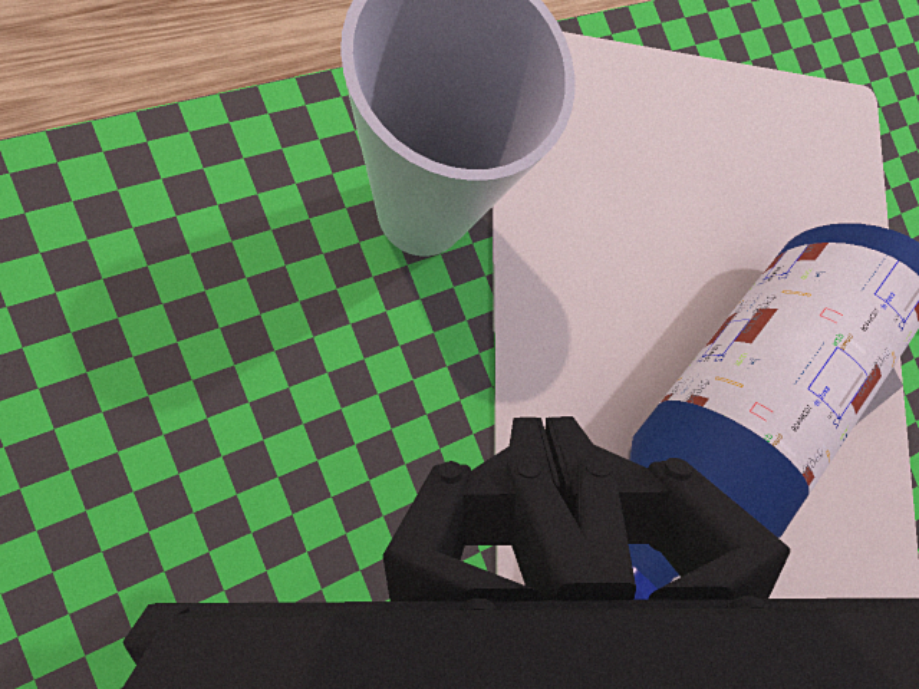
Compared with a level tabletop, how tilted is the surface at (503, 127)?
84 degrees.

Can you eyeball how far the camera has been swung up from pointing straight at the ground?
13 degrees.

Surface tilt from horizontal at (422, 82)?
84 degrees.

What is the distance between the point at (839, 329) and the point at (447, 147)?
19.0 cm.

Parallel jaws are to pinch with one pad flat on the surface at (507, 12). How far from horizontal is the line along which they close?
5 degrees.

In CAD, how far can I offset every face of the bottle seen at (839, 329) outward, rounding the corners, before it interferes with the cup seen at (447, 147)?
12.3 cm.

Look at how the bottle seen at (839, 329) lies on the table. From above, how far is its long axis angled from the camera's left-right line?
46 degrees.

